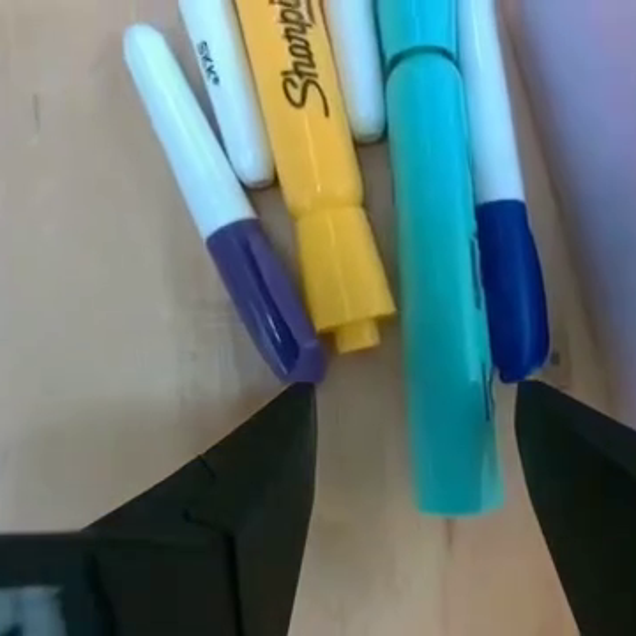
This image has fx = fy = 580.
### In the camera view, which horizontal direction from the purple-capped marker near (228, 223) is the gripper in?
right

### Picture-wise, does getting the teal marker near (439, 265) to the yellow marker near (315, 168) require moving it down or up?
up

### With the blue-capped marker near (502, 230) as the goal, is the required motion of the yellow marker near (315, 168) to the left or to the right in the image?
right

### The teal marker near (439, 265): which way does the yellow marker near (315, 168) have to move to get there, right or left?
right

